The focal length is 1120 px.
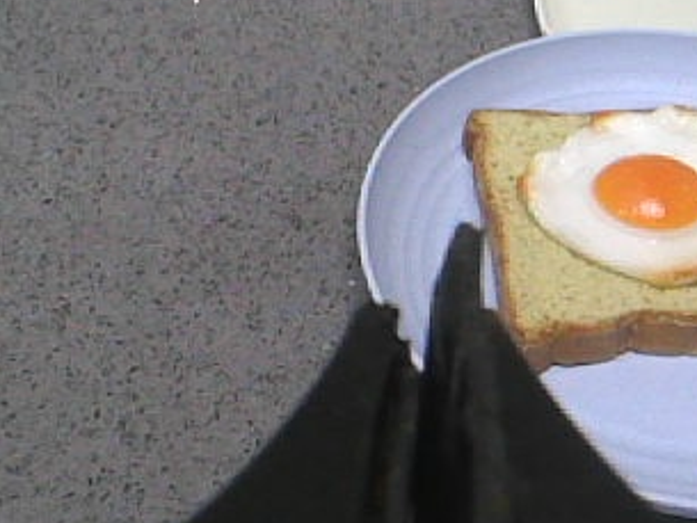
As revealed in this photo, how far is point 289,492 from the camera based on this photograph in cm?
8.4

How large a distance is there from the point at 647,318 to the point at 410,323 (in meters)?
0.078

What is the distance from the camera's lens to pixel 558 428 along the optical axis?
9.4cm

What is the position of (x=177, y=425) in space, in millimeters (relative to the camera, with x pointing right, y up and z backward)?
(-54, -51, -372)

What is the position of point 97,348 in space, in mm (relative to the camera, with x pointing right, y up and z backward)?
(-84, -29, -395)

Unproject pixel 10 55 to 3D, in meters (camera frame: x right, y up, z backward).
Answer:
(-0.151, 0.093, -0.512)

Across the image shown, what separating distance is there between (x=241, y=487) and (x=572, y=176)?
12.80 inches

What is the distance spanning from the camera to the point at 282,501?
82 millimetres

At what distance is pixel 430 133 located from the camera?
433 mm

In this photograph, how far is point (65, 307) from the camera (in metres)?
0.408

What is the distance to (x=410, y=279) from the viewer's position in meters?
0.391

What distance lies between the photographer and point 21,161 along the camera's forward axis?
0.462m

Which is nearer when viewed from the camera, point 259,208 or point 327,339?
point 327,339

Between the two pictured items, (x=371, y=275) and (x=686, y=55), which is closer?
(x=371, y=275)

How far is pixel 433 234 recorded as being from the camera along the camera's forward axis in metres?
0.415

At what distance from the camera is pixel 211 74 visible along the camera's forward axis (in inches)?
19.61

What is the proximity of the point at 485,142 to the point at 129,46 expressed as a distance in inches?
7.33

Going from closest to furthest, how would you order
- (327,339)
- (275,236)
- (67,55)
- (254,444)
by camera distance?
1. (254,444)
2. (327,339)
3. (275,236)
4. (67,55)

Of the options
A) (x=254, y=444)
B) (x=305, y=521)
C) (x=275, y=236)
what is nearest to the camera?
(x=305, y=521)

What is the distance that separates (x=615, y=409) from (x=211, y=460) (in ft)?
0.422

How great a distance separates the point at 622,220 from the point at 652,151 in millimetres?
39

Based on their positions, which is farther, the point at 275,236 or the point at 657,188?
the point at 275,236

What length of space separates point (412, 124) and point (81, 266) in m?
0.132
